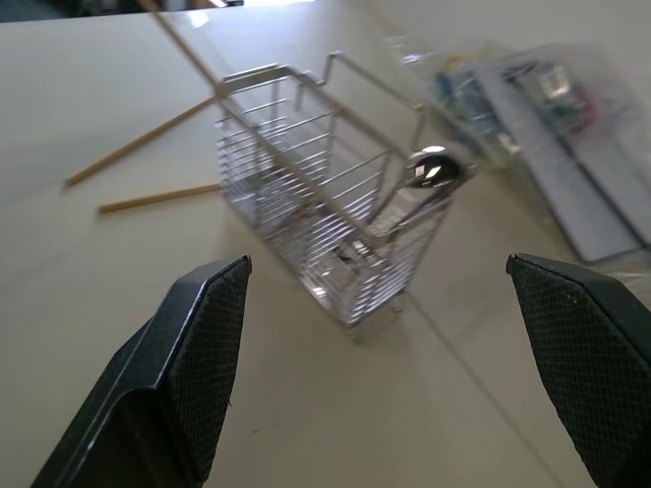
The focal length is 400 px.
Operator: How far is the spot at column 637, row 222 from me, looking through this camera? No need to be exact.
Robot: 48 centimeters.
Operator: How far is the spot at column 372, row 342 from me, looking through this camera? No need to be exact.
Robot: 35 centimeters.
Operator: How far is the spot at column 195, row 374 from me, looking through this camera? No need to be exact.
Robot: 7 centimeters.
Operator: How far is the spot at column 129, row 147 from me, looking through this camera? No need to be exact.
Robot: 46 centimeters.
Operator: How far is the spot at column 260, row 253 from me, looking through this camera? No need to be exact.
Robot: 40 centimeters.
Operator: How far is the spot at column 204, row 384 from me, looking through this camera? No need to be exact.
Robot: 7 centimeters.
